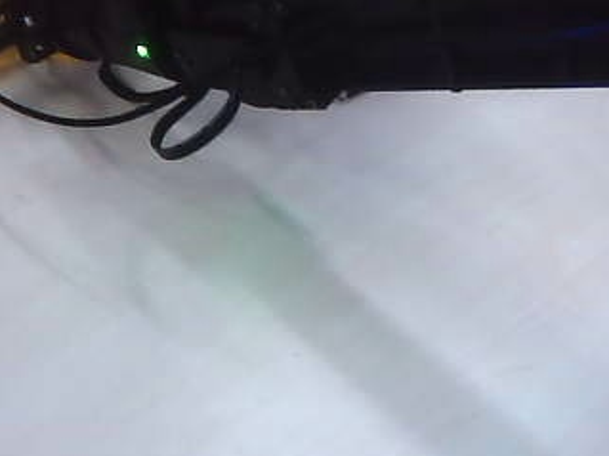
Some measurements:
Question: Work out how far point (527, 367) is from the camera's viewpoint.
1) 112.0cm 2) 49.2cm 3) 74.2cm 4) 168.9cm
Answer: 2) 49.2cm

Question: How far is point (367, 178) to point (138, 430)?
1) 22.5cm 2) 10.6cm
Answer: 1) 22.5cm

Question: Quick one: depth of point (525, 233)?
1) 13.8cm 2) 111.6cm 3) 55.6cm 4) 27.7cm
Answer: 3) 55.6cm

Question: Point (525, 233) to point (140, 65), how far?
1) 45.9cm 2) 26.0cm 3) 81.0cm
Answer: 2) 26.0cm

Question: What's the range from the camera to point (140, 65)?
1) 29.8cm 2) 47.6cm
Answer: 2) 47.6cm

Question: Estimate how far from the lens point (205, 292) is.
1) 49.5cm 2) 23.9cm 3) 102.7cm 4) 11.5cm
Answer: 1) 49.5cm

Question: How far does point (92, 258) lie from the point of view of this shot?
1) 17.3cm 2) 84.8cm 3) 29.4cm 4) 49.9cm
Answer: 4) 49.9cm

Question: So how far away from us is point (138, 430) in this picture?
1) 43.8cm 2) 11.8cm 3) 22.7cm 4) 6.1cm
Answer: 1) 43.8cm

